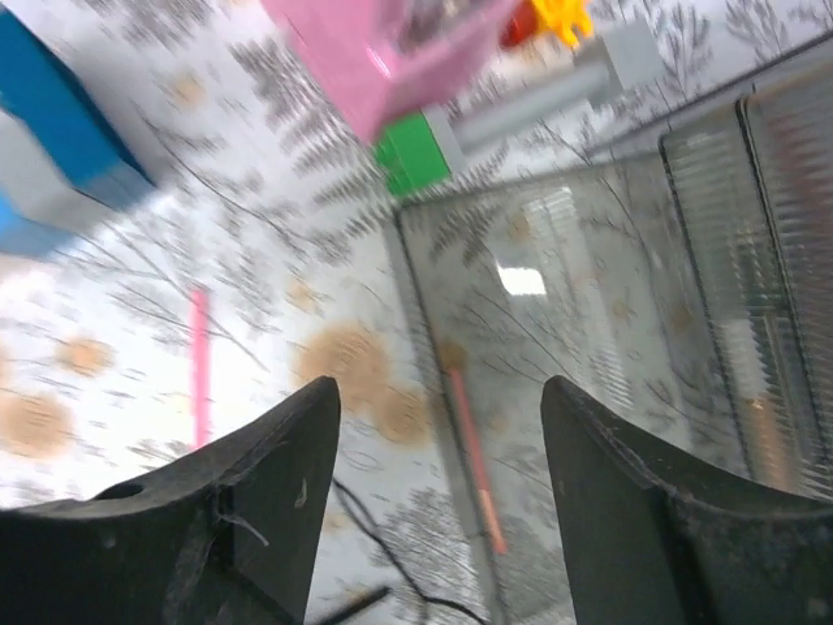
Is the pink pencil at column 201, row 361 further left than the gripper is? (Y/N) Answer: Y
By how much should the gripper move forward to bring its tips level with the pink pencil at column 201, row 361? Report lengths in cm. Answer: ~7.6 cm
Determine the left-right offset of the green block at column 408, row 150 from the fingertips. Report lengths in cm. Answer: left by 1.5 cm
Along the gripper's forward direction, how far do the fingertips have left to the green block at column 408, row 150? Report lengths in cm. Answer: ~14.6 cm
